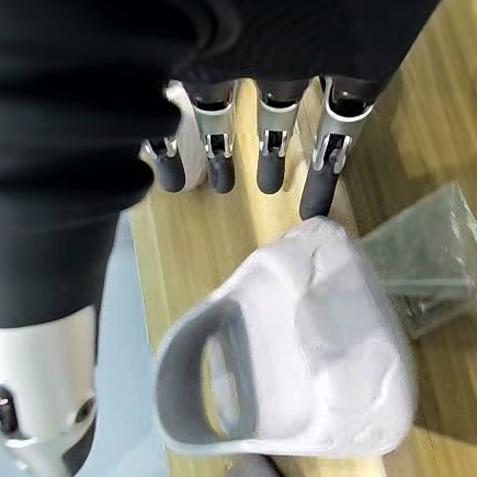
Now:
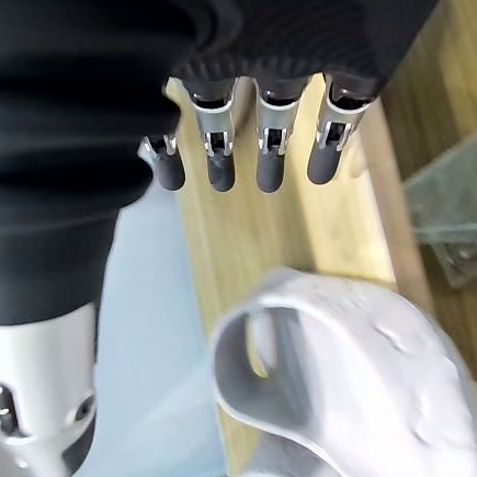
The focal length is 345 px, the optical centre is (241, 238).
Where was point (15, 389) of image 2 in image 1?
on the gripper
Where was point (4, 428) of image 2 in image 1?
on the gripper
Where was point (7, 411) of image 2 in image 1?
on the gripper
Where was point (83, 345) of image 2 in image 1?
on the gripper
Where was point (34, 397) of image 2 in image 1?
on the gripper
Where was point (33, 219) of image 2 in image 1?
on the gripper
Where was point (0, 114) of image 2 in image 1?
on the gripper
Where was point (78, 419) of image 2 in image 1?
on the gripper
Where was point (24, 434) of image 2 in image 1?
on the gripper
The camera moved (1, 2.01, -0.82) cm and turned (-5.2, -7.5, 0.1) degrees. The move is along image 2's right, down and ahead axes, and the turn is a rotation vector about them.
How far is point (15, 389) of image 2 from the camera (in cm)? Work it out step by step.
Same point in image 1: it moves with the camera, so can't triangulate
Depth ~ 6.6 cm
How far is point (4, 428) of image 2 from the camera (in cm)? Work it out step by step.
Same point in image 1: it moves with the camera, so can't triangulate
Depth ~ 7.0 cm
